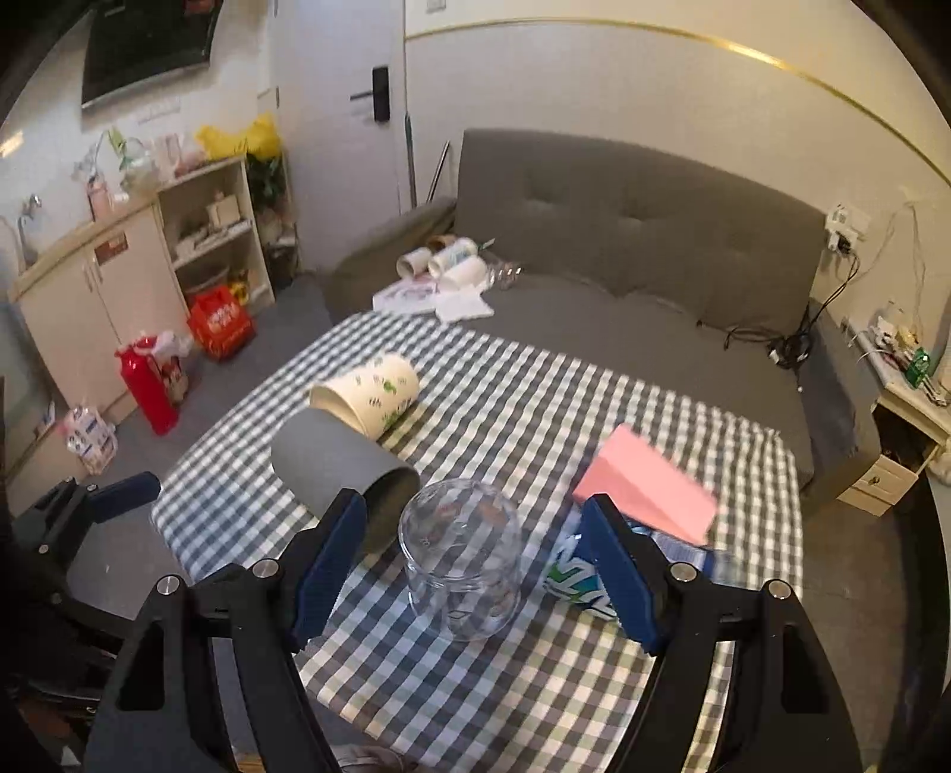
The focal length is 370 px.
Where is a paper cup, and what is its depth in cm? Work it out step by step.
Pixel: (371, 395)
Edges: (353, 369), (383, 433)
Size in pixels = sqrt((383 - 353)^2 + (433 - 369)^2) = 71 px
Real size ≈ 5.8 cm
Depth = focal length * real size / size in pixels = 370 * 5.8 / 71 = 30.2 cm
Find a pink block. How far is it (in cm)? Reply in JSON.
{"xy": [648, 489], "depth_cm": 21.5}
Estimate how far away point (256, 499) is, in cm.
26.6
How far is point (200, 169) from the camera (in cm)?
101.3
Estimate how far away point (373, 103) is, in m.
1.062
